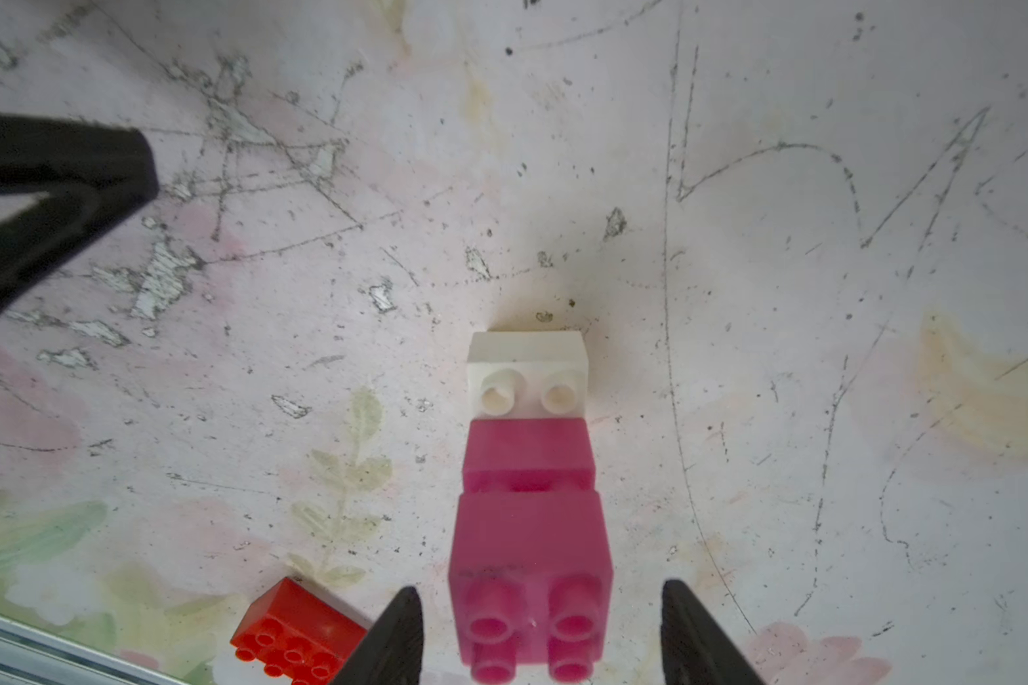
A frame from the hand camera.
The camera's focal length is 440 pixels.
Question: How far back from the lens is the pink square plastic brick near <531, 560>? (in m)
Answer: Roughly 0.085m from the viewpoint.

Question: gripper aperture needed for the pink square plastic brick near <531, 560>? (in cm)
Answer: About 3.0cm.

